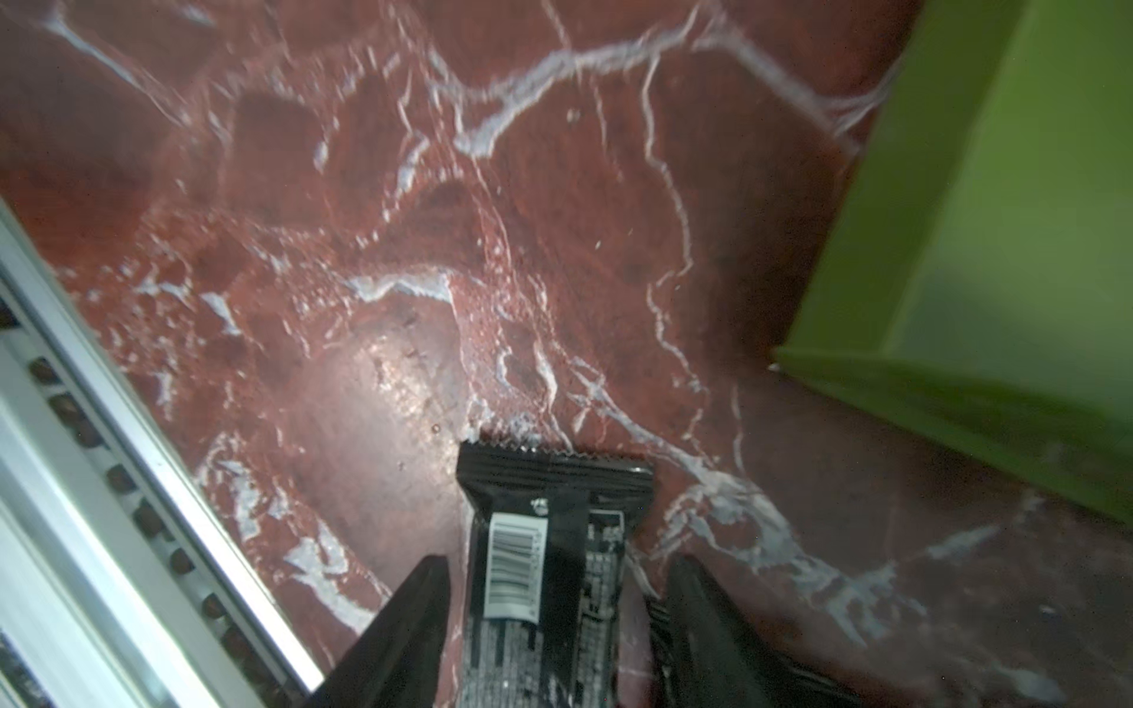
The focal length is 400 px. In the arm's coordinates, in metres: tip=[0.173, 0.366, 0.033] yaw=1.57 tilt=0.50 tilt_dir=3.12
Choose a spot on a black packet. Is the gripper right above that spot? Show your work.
Black packet: at (560, 507)
Spot straight below the gripper: (558, 558)
Error right in the image ~ 0.001 m
Error up in the image ~ 0.012 m
Image right, in the arm's axes = (cos(yaw), sin(yaw)) = (cos(1.57), sin(1.57)) = (0.001, 1.000)
Image up, in the arm's axes = (-sin(yaw), cos(yaw)) = (-1.000, 0.001)
Move = error right * image right + error up * image up = 0.001 * (0.001, 1.000) + 0.012 * (-1.000, 0.001) = (-0.012, 0.001) m
Target = tip + move = (0.173, 0.366) + (-0.012, 0.001) = (0.161, 0.367) m
Distance to move = sqrt((-0.012)**2 + 0.001**2) = 0.012 m
Lined up (within 0.02 m)? 0.012 < 0.02, so yes
